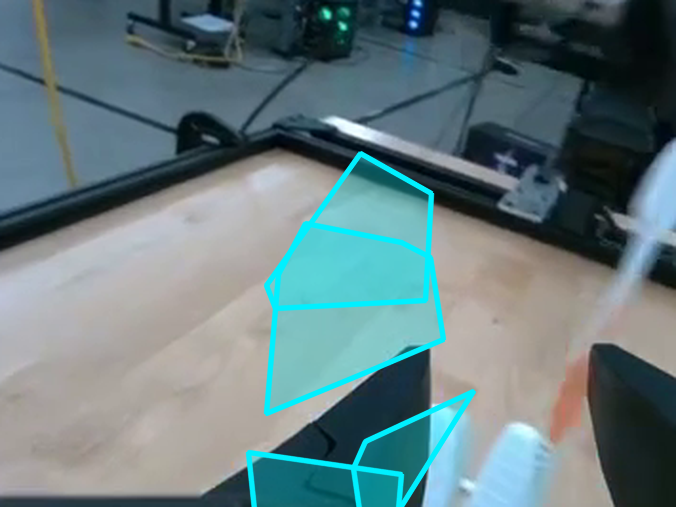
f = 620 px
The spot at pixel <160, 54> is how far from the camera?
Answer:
4.33 m
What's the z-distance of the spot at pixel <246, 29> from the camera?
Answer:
4.85 m
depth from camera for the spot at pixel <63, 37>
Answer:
4.28 m
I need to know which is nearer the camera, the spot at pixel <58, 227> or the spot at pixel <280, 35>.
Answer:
the spot at pixel <58, 227>
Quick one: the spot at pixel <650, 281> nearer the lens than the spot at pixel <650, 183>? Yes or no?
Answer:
no
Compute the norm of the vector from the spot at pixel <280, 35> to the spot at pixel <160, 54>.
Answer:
0.96 m
